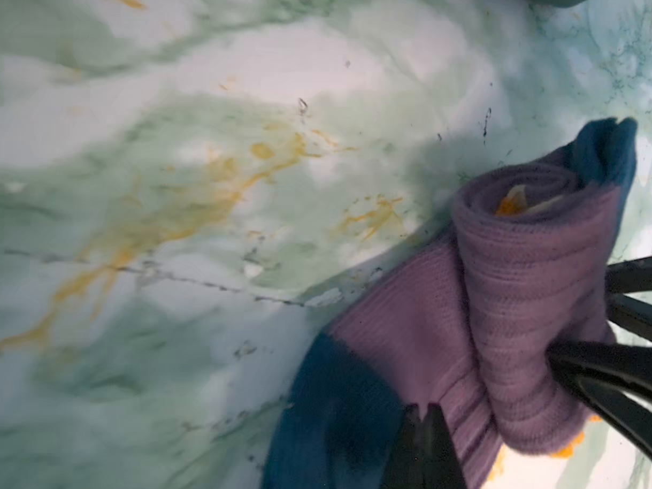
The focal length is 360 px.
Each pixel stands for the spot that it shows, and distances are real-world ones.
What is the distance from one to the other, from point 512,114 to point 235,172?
0.112 meters

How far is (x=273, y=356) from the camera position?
0.107 m

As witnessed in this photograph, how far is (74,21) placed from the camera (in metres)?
0.090

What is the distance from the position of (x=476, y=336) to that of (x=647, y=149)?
183mm

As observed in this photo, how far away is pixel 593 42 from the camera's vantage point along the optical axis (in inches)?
6.18

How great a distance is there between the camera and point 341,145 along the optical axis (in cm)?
11.1

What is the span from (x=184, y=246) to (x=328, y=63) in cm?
6.2

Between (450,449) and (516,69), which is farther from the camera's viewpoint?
(516,69)

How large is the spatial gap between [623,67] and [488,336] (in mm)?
184

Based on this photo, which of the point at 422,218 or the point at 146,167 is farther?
the point at 422,218

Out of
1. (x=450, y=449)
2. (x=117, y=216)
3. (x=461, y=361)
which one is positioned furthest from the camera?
(x=461, y=361)

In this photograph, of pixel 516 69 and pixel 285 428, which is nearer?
pixel 285 428

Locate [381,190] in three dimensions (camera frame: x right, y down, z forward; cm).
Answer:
(1.9, -1.7, 11.6)

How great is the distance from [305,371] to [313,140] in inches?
2.38

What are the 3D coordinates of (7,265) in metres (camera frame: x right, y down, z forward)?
(-0.059, 0.003, 0.090)

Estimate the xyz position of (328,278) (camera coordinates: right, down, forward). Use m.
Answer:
(0.002, 0.009, 0.112)

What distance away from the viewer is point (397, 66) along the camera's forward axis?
0.383 ft

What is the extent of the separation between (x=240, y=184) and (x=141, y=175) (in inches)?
0.82

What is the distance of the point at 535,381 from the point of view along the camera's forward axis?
0.105 metres

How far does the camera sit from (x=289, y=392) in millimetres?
109

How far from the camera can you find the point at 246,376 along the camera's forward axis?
0.345 ft

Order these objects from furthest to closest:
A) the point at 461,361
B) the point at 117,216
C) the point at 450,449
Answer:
the point at 461,361 > the point at 117,216 > the point at 450,449

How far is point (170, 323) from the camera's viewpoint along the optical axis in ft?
0.325
